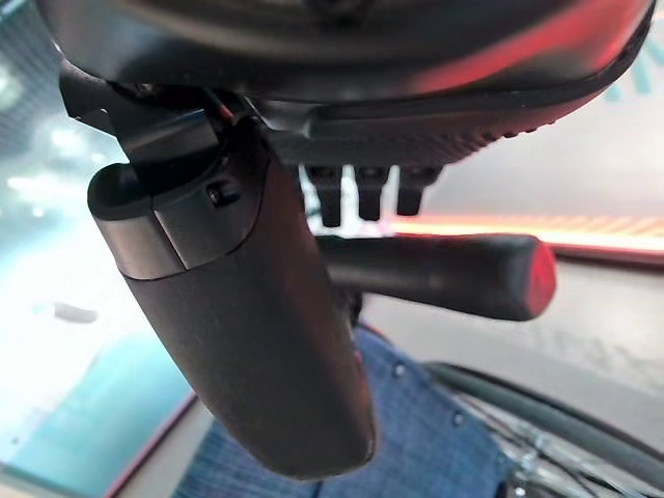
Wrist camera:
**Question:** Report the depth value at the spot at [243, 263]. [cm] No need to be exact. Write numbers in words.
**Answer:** six centimetres

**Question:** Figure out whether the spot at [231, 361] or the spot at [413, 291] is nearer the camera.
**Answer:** the spot at [231, 361]

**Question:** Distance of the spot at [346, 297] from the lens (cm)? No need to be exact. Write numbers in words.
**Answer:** eighteen centimetres

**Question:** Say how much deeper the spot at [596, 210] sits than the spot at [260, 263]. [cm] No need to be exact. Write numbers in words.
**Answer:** fifty-eight centimetres

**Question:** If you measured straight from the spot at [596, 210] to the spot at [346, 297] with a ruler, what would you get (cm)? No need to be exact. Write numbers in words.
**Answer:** seventy-three centimetres

